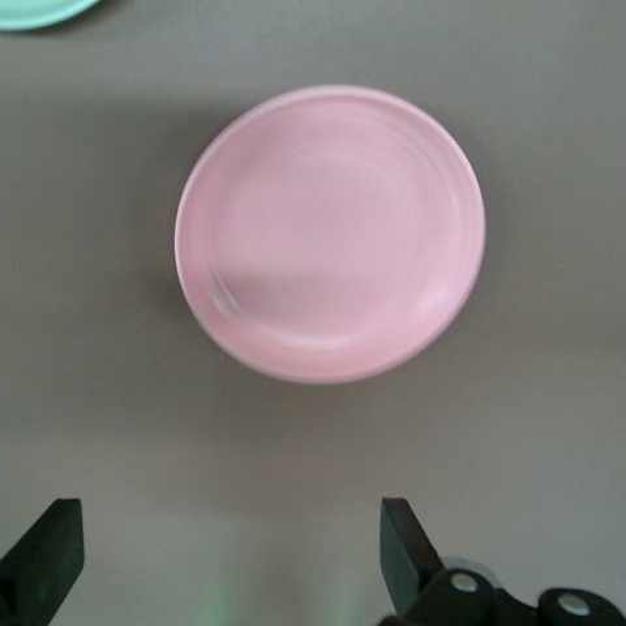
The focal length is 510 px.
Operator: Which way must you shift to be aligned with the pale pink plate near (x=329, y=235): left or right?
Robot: Right!
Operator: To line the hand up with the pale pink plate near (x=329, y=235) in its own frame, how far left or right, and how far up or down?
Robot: Move the gripper 0.054 meters to the right and 0.103 meters up.
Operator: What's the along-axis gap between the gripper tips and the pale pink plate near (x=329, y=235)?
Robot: The pale pink plate near (x=329, y=235): 0.191 meters.
